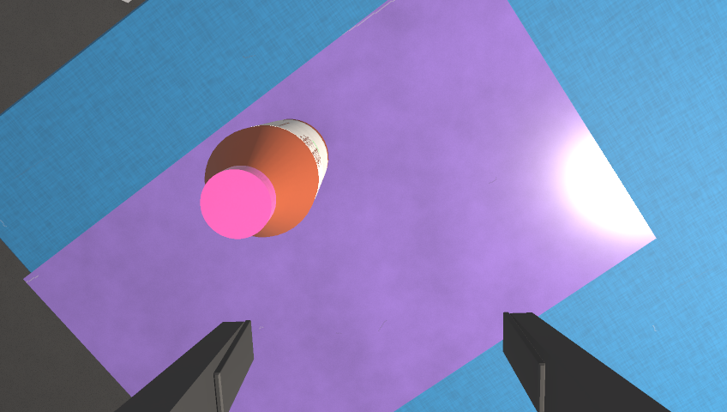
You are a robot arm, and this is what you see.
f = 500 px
How far away from the viewer does the bottle at (250,191) sit (millimetres)? Number only.
212
What depth does the camera see pixel (318,219) at (millimetres)? Number only.
409
What depth does the camera see pixel (412,175) at (millimetres)? Number only.
403
